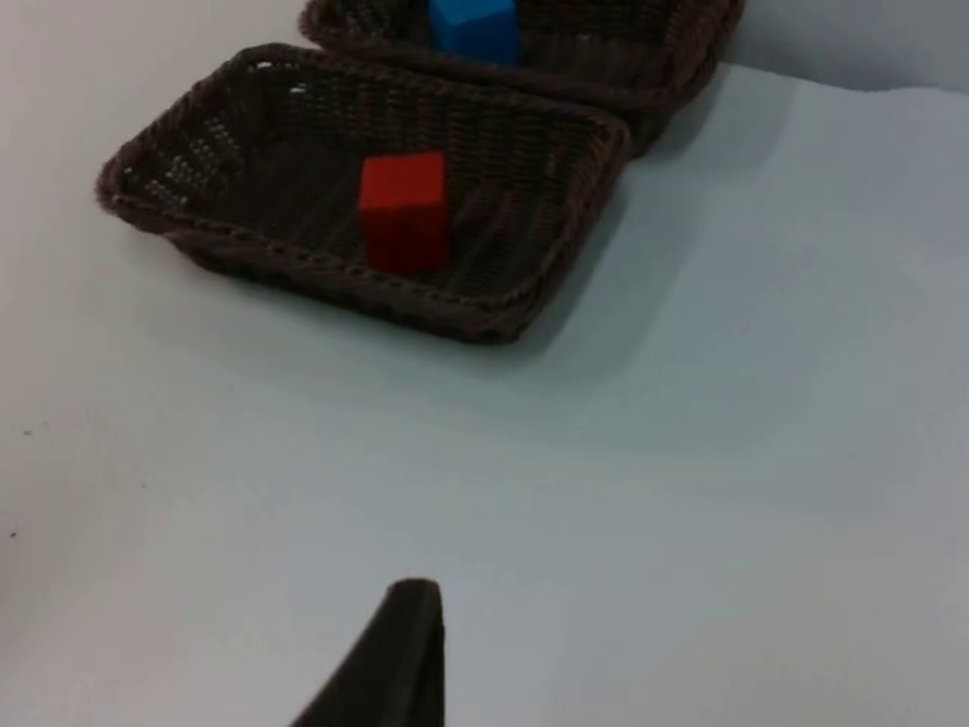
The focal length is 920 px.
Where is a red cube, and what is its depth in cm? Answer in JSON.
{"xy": [403, 211], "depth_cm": 52.7}
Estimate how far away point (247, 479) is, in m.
0.480
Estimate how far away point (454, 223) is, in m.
0.593
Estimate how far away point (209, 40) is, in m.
0.783
